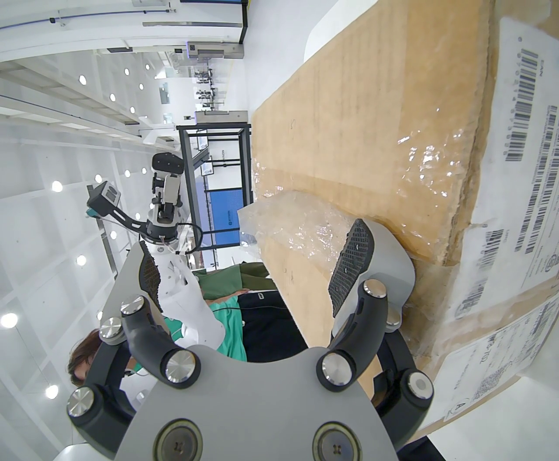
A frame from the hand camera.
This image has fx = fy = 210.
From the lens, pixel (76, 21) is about 2.72 m away.
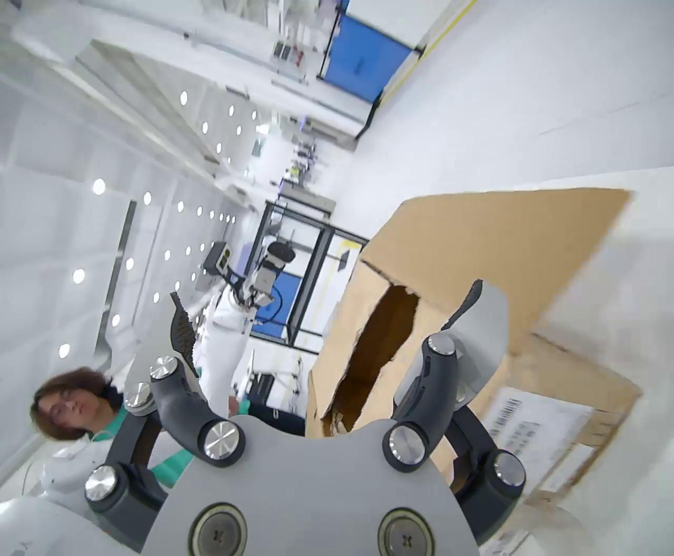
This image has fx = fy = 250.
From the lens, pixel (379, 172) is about 3.21 m away.
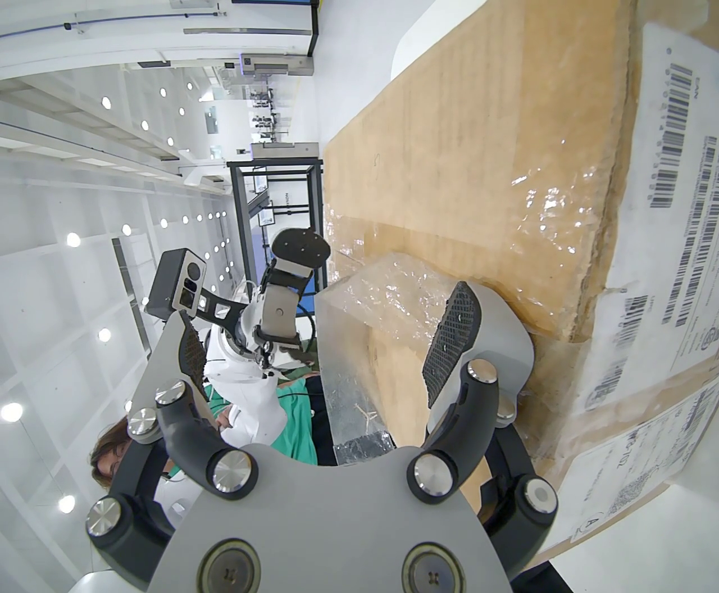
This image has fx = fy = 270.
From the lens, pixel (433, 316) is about 0.13 m away.
